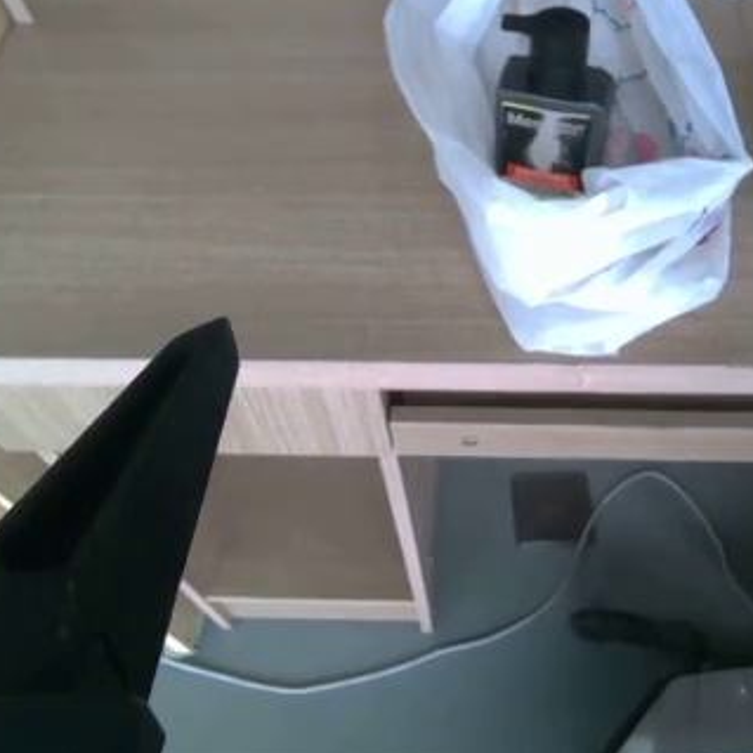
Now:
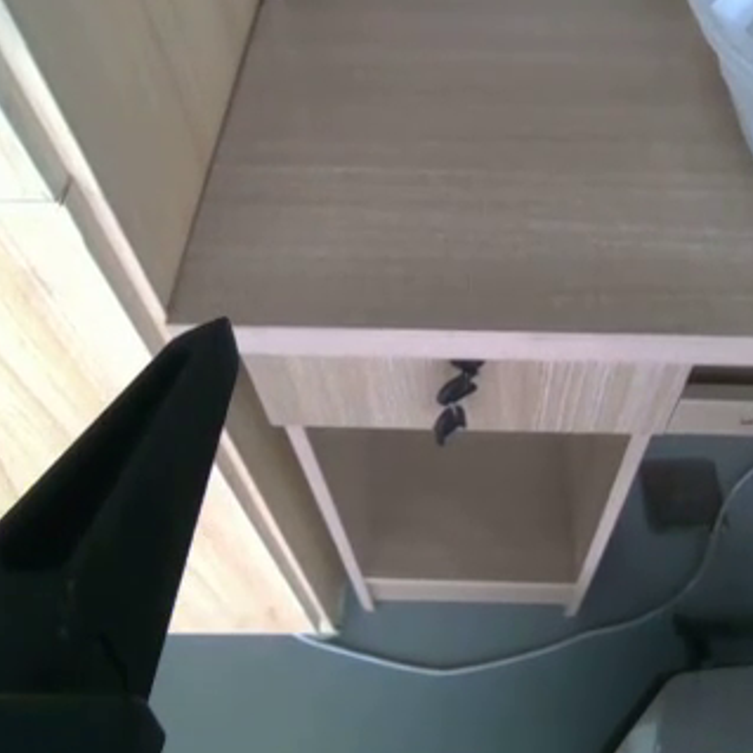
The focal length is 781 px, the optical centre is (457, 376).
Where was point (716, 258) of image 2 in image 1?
[388, 281]
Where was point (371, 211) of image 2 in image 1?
[58, 239]
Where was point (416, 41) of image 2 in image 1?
[153, 66]
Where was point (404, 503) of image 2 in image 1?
[255, 521]
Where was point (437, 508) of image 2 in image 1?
[288, 525]
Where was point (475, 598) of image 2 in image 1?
[331, 614]
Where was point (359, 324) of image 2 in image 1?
[12, 354]
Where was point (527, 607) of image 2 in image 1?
[386, 623]
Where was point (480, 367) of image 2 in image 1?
hidden
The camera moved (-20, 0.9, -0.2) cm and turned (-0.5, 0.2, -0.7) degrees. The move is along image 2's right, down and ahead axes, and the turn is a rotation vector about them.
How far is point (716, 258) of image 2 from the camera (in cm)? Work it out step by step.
In image 1: (388, 281)
Lens distortion: small
With the camera's turn undone = (388, 281) rotated by (0.5, -0.2, 0.7) degrees = (386, 273)
Shift in x = 386 - 716 = -330 px
Pixels from centre = 386 - 457 = -71 px
Depth = (focal length * move right - pixels from centre * move ahead) / shift = (781 * (-20) - (-71) * (-0.2)) / (-330) = (-15620 - 14.2) / (-330) = -15634.2 / (-330) = 47.4 cm
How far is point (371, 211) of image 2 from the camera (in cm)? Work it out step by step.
In image 1: (58, 239)
Lens distortion: small
With the camera's turn undone = (58, 239) rotated by (0.5, -0.2, 0.7) degrees = (56, 227)
Shift in x = 56 - 371 = -315 px
Pixels from centre = 56 - 457 = -401 px
Depth = (focal length * move right - pixels from centre * move ahead) / shift = (781 * (-20) - (-401) * (-0.2)) / (-315) = (-15620 - 80.2) / (-315) = -15700.2 / (-315) = 49.8 cm
